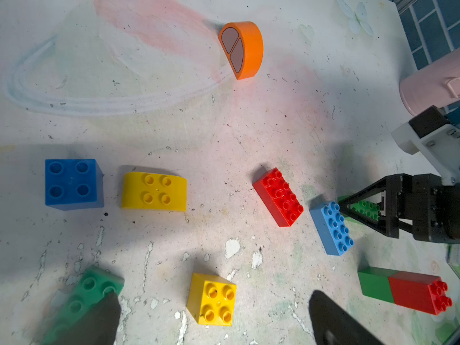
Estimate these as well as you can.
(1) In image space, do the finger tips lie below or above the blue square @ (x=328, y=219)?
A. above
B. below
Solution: B.
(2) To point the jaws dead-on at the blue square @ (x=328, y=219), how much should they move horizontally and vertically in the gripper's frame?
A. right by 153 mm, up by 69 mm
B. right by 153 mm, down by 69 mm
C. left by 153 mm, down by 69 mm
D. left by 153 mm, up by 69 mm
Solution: B.
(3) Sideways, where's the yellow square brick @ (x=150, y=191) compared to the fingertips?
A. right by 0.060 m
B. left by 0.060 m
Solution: B.
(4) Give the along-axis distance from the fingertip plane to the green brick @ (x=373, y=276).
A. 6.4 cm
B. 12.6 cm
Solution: B.
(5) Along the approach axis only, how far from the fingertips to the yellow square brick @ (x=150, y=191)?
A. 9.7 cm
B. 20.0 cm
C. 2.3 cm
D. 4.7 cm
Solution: A.
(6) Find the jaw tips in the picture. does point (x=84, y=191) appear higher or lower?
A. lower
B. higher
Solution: B.
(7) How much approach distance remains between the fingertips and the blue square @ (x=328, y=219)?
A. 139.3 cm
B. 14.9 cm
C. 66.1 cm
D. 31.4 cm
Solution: B.
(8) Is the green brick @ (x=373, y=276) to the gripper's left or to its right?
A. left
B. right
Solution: B.
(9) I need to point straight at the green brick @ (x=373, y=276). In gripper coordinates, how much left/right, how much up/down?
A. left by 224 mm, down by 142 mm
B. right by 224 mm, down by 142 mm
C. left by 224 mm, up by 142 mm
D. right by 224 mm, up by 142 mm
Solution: B.
